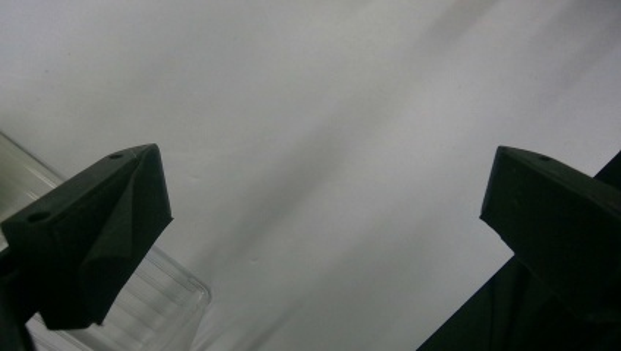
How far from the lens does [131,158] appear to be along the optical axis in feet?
0.245

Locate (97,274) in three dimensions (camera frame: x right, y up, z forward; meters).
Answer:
(-0.042, -0.020, 0.062)

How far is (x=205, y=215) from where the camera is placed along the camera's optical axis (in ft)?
0.566

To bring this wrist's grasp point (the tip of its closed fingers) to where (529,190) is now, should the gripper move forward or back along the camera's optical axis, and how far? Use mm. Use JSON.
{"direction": "back", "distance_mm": 31}

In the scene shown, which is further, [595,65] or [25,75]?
[595,65]

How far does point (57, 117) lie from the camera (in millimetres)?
159

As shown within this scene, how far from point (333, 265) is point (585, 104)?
0.178 meters

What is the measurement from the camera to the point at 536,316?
204mm

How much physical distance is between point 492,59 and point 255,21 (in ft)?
0.436

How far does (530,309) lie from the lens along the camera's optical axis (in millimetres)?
203

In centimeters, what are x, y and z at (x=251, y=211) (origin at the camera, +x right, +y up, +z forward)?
(-3.3, -2.0, 17.5)

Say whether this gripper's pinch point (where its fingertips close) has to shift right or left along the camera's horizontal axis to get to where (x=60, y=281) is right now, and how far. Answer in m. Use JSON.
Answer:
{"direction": "left", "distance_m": 0.049}

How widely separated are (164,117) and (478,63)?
174 millimetres

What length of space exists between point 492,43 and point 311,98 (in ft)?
0.353

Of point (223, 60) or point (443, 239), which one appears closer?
point (223, 60)

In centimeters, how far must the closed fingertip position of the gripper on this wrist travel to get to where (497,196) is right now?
5.2

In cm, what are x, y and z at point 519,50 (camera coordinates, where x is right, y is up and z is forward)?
(11.9, 7.1, 17.9)

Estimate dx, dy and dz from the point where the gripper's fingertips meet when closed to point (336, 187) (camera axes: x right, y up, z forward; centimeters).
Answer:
(1.0, -1.1, 7.1)

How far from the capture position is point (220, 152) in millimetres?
169

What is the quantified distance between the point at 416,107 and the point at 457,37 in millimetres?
44

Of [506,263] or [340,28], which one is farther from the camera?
[506,263]

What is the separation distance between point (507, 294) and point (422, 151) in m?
0.109

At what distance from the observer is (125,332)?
0.175 metres

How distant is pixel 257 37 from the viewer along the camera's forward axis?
164mm

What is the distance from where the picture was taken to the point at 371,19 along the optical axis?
16.9 centimetres
